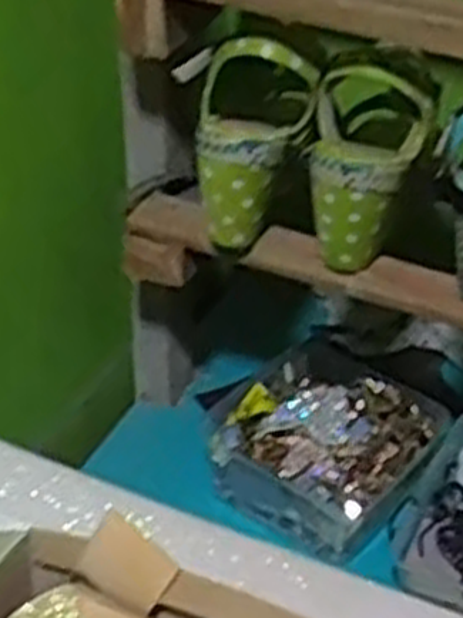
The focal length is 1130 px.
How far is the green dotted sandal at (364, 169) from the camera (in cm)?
76.4
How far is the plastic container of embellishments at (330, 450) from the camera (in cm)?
95.1
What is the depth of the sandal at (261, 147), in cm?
77.6
